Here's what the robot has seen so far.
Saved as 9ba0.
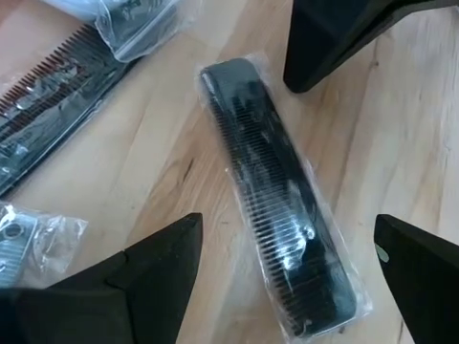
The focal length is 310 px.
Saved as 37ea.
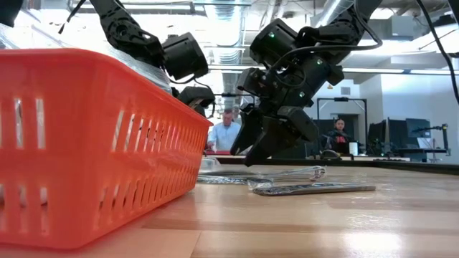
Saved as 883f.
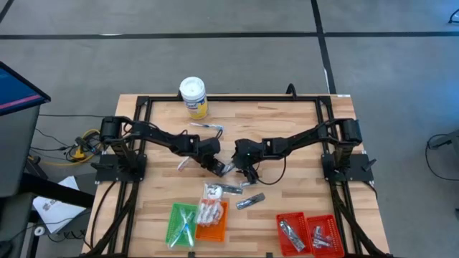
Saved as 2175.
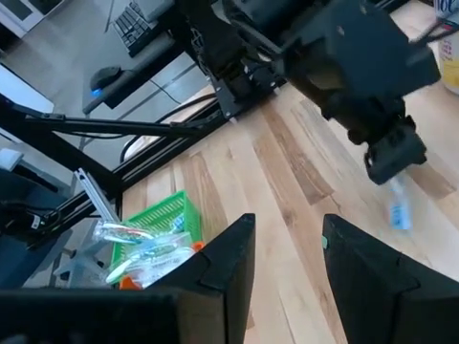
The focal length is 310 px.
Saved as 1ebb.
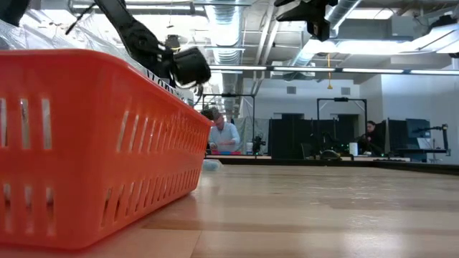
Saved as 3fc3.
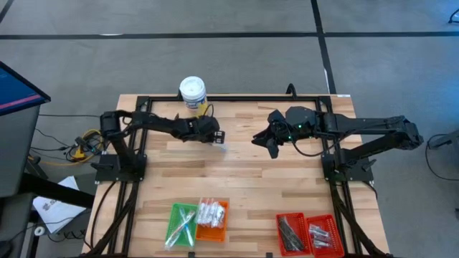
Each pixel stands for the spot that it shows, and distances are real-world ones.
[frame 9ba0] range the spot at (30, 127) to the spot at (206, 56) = 8.1 cm
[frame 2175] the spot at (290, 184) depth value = 47.6 cm
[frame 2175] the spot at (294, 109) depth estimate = 56.5 cm
